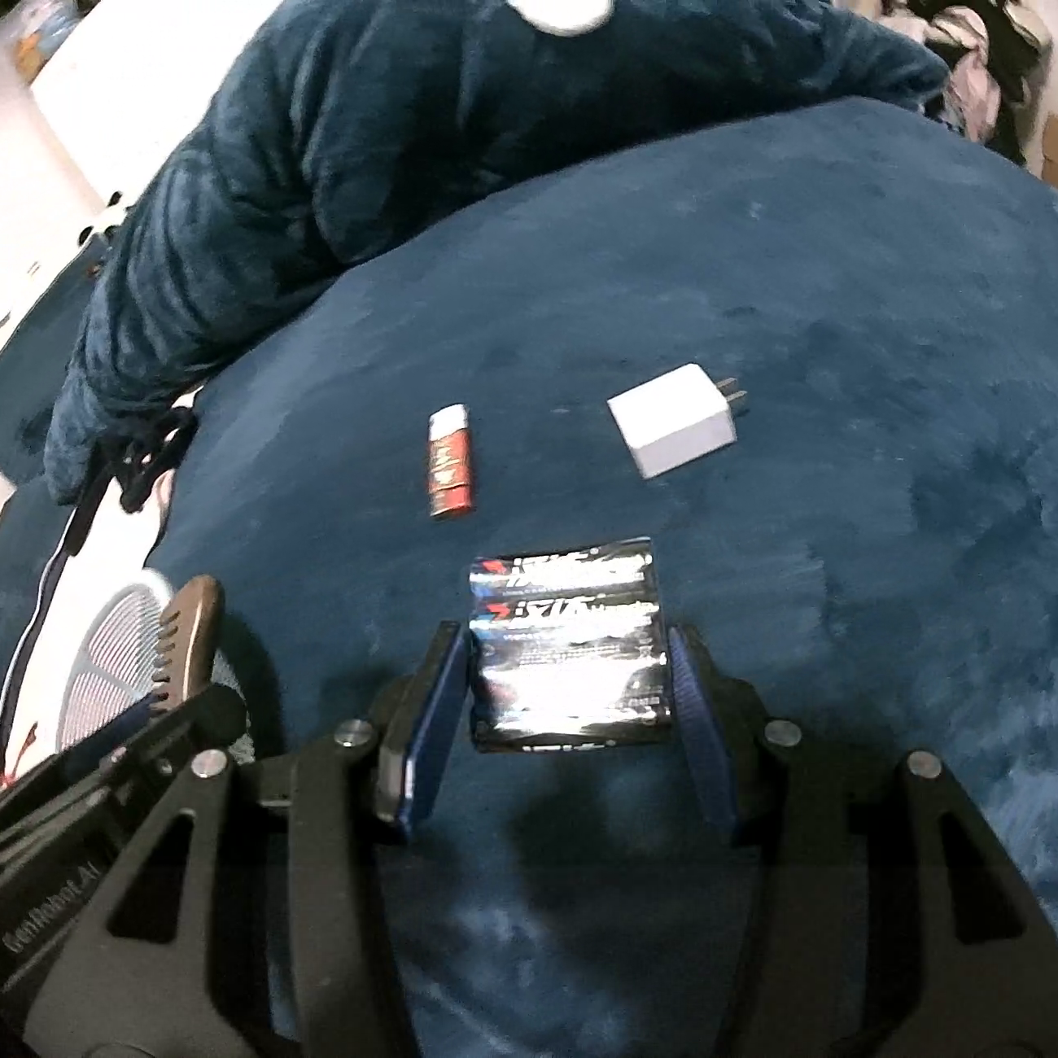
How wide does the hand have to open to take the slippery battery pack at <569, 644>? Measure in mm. 45 millimeters.
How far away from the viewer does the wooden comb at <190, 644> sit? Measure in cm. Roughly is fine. 12 centimeters.
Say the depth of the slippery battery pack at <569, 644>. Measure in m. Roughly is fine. 0.11 meters.
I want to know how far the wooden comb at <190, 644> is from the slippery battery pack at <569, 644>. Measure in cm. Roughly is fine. 12 centimeters.
